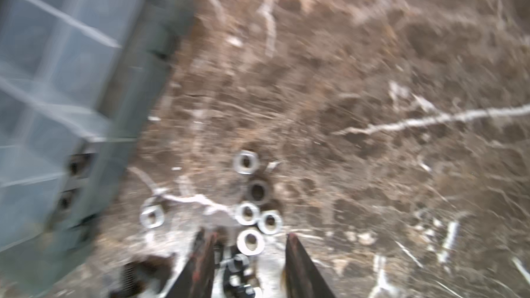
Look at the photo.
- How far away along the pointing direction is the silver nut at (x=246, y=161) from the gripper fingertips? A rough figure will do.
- The silver nut at (x=246, y=161) is 11cm ahead.
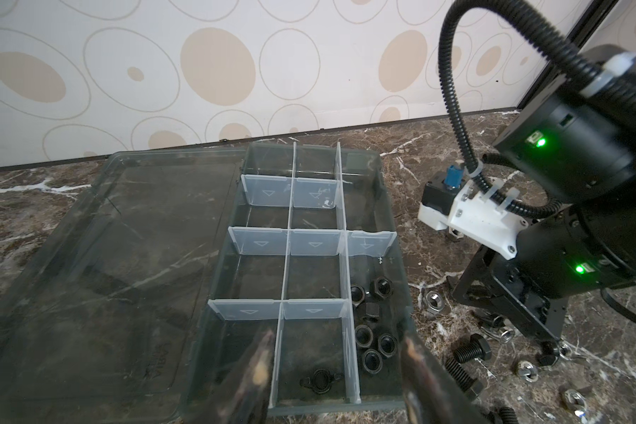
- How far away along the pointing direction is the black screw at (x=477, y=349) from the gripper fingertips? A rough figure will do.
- The black screw at (x=477, y=349) is 10cm ahead.
